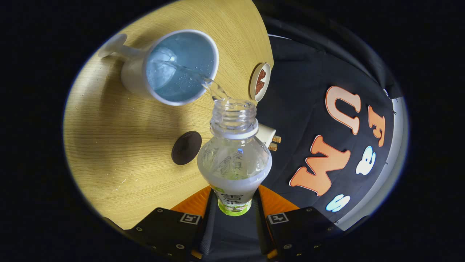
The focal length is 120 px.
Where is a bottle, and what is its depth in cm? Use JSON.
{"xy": [234, 160], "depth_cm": 7.9}
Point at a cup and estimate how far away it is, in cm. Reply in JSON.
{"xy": [174, 67], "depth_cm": 13.2}
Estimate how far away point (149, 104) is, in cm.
15.1
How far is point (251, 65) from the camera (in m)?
0.36
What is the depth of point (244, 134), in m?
0.07
